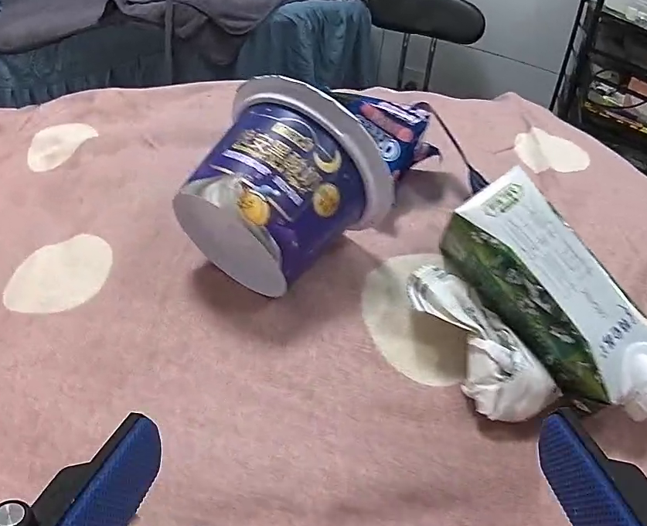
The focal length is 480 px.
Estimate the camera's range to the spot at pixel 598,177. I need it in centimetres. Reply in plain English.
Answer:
Looking through the camera, the spot at pixel 598,177 is about 29.9 cm away.
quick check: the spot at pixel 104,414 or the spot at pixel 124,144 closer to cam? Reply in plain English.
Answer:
In the depth comparison of the spot at pixel 104,414 and the spot at pixel 124,144, the closer one is the spot at pixel 104,414.
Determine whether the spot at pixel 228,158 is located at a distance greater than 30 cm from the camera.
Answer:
no
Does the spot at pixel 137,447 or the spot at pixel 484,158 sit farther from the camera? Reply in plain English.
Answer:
As for the spot at pixel 137,447 and the spot at pixel 484,158, the farther away is the spot at pixel 484,158.
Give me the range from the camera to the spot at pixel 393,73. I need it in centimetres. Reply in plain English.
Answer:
The camera's distance to the spot at pixel 393,73 comes out to 130.1 cm.
